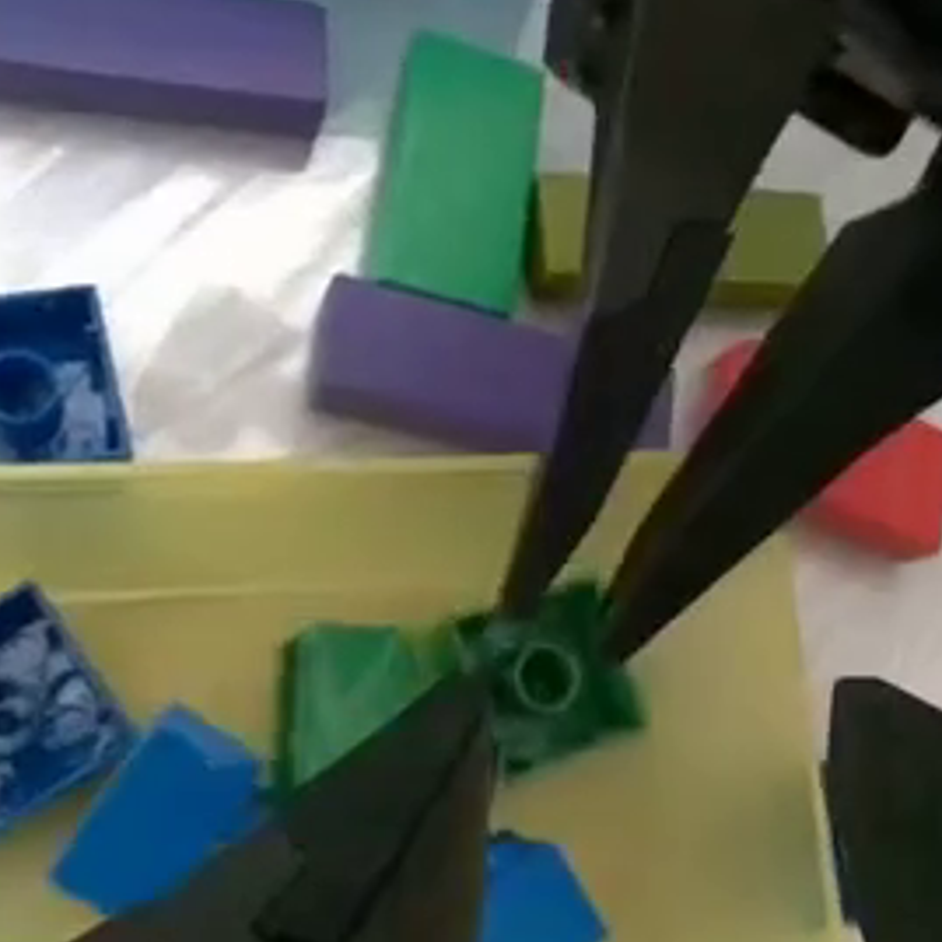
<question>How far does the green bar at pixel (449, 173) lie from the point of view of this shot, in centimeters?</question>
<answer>23.7 centimeters.</answer>
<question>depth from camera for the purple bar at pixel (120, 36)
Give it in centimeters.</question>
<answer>21.9 centimeters.</answer>
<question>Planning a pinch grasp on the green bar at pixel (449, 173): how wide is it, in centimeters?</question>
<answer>3.2 centimeters.</answer>
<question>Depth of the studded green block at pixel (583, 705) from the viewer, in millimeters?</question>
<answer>211 millimeters.</answer>
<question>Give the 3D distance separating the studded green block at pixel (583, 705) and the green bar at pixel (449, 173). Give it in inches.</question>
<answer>4.5 inches.</answer>
